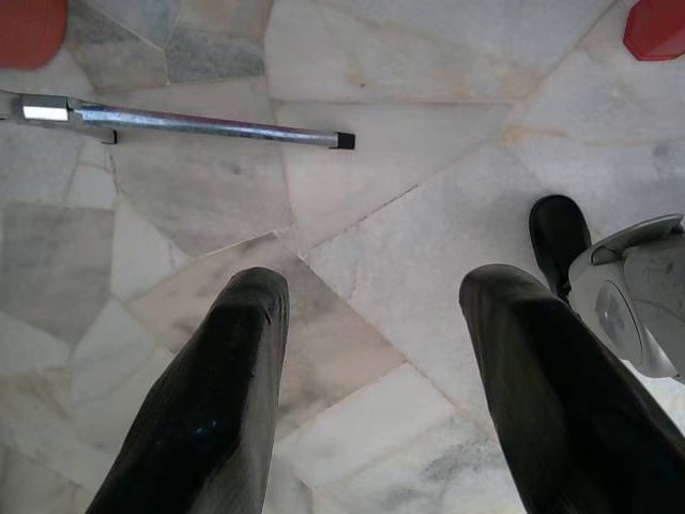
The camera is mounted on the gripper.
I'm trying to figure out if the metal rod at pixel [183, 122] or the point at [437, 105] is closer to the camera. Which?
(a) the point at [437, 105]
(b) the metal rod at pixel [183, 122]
b
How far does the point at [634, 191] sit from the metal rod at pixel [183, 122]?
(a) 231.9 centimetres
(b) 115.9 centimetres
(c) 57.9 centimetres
c
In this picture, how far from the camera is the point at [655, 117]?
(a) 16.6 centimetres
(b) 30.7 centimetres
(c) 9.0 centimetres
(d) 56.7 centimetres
d
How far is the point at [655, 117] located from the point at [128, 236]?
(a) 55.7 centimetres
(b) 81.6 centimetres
b
